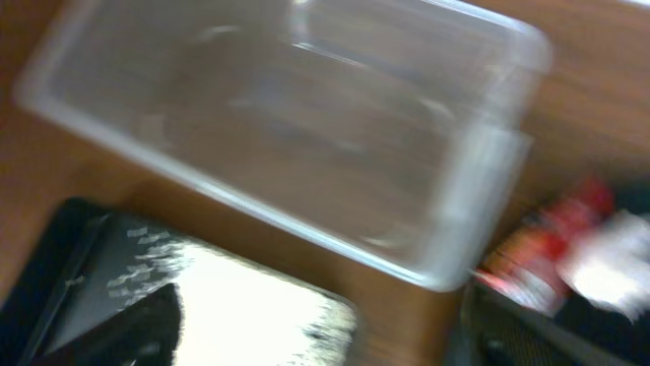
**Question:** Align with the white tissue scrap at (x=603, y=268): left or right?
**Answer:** Right

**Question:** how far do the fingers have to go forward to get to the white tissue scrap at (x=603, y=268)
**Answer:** 11.0 centimeters

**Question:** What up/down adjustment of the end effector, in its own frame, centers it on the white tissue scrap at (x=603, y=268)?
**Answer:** Down by 8.3 centimeters

